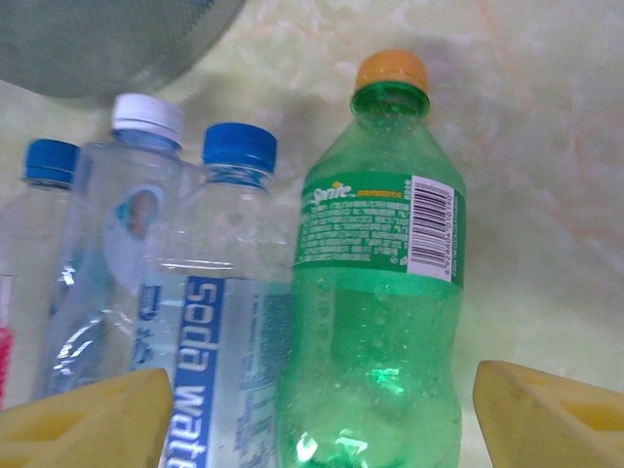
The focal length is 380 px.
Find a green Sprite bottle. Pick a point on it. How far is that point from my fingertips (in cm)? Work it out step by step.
Where the fingertips would meet: at (321, 383), depth ≈ 9.3 cm
Green Sprite bottle: at (379, 293), depth ≈ 11.2 cm
Forward = object depth - fingertip depth = 11.2 - 9.3 = 1.9 cm
Right of the fingertips ≈ 1.7 cm
Down from the fingertips ≈ -1.9 cm
Straight-line distance = √(forward² + right² + down²) = √(1.9² + 1.7² + (-1.9)²) = 3.2 cm
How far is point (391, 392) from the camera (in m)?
0.110
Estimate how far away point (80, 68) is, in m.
0.196
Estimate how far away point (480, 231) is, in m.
0.160
